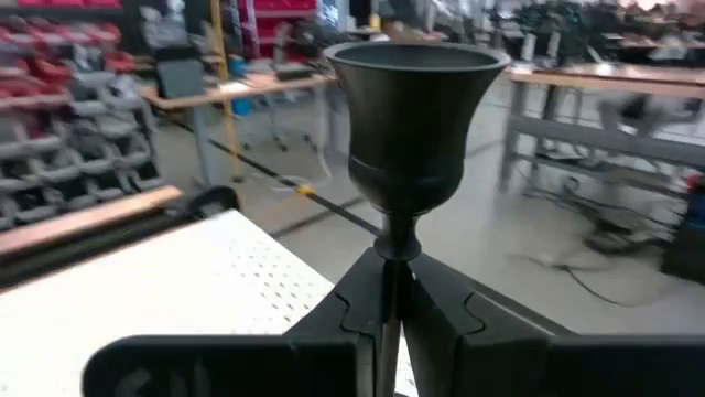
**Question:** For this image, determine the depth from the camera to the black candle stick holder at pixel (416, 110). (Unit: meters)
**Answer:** 0.07 m.

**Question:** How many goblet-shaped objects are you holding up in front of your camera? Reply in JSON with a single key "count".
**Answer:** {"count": 1}

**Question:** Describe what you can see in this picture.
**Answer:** A dark, goblet-shaped object with a slim stem is held upright between black gripper fingers, with a white perforated surface below and a blurry workshop with tables, racks and cables behind it.

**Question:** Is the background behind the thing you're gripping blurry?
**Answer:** Yes, it's blurry.

